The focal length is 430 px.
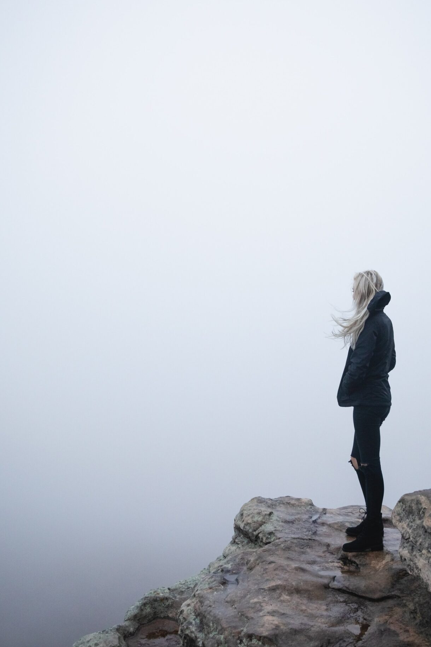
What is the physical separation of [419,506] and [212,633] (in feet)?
9.42

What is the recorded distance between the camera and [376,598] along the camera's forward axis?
5.34 m

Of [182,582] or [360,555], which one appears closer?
[360,555]

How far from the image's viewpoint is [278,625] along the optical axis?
16.1ft

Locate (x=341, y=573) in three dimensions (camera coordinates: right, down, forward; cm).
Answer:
(176, 345, 602)

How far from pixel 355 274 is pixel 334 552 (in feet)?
14.1

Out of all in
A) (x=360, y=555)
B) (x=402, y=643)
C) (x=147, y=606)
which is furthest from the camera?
(x=147, y=606)

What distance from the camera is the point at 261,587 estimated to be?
5859mm

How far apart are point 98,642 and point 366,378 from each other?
5387 millimetres

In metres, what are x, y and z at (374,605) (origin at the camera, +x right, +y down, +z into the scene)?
(1.93, 3.41, 5.26)

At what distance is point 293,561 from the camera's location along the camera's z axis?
6.47 m

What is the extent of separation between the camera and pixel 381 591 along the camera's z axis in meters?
5.46

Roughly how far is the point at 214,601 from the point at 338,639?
1671 millimetres

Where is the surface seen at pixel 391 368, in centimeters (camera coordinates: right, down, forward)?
(265, 69, 637)

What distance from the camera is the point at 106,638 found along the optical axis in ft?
21.9

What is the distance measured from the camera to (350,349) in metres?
6.47

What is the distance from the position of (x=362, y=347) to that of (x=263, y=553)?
3571 millimetres

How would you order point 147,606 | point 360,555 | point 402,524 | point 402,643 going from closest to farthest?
point 402,643 < point 402,524 < point 360,555 < point 147,606

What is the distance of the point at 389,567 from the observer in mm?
5915

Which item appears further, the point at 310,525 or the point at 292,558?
the point at 310,525

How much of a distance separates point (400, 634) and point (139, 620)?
468 cm

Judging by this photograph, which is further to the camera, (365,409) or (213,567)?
(213,567)

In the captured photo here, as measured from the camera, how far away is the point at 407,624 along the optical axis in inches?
190
